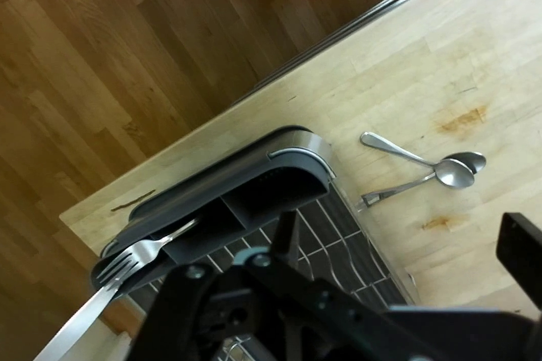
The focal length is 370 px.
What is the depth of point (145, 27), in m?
1.309
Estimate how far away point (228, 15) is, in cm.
128.2
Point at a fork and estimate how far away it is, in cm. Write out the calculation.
Location: (138, 255)
Edge pixels: (97, 279), (197, 220)
Size in pixels = sqrt((197 - 97)^2 + (279 - 220)^2) = 116 px
Actual size ≈ 12.7 cm
Distance = focal length * actual size / size in pixels = 370 * 12.7 / 116 = 40.5 cm
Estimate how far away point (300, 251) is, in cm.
53.0
